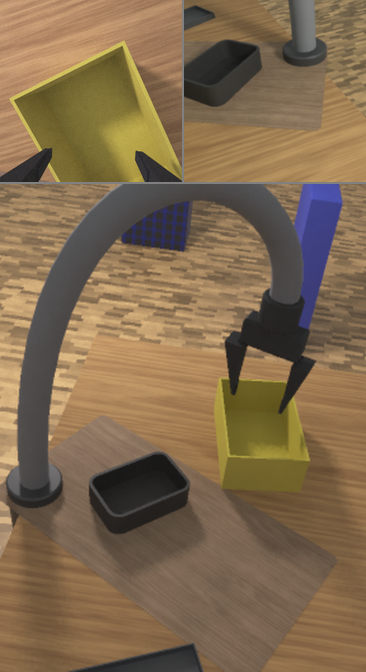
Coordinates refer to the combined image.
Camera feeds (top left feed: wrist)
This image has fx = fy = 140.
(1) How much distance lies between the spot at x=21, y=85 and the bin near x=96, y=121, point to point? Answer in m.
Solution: 0.136 meters
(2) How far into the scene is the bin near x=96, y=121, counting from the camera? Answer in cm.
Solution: 22.9 centimeters
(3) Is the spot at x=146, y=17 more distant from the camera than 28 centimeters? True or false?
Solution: false
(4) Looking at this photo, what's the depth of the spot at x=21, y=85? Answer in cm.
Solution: 23.2 centimeters
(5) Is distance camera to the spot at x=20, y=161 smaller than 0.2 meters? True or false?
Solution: false
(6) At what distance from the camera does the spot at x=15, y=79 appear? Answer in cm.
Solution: 23.2 centimeters
